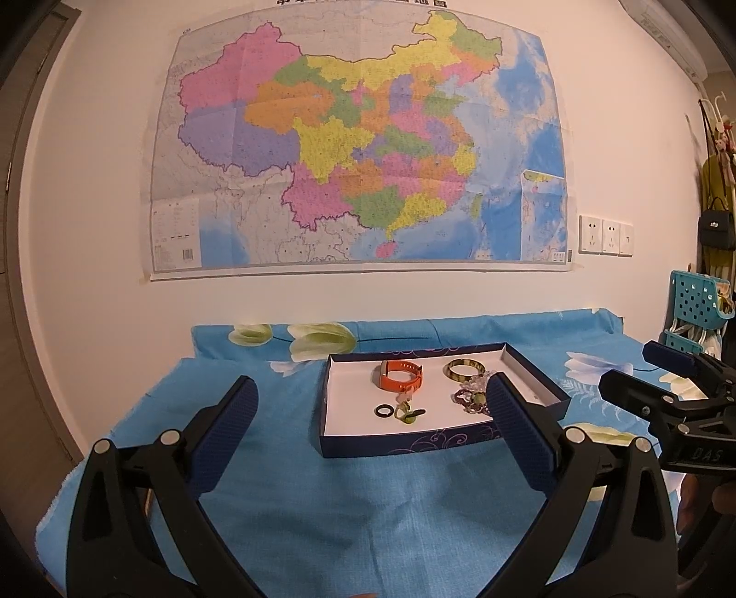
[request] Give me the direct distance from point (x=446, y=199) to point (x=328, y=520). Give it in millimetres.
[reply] 499 mm
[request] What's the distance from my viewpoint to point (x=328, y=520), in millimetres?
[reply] 175 mm
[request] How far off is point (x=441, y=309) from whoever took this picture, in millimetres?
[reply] 528 mm
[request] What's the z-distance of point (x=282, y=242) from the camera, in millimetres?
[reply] 481 mm
